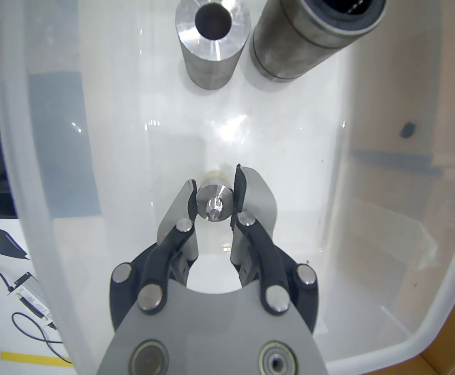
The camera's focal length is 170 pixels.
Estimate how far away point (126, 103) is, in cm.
13.1
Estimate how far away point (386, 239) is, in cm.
11.2
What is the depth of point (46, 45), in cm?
11.5
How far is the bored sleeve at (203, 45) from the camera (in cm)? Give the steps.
True size ≈ 3.2 cm
Edges: (180, 45), (244, 45)
Size in the image = 244 - 180 = 64 px
Distance from the camera = focal length · true size / size in the image = 170 · 3.2 / 64 = 8.5 cm
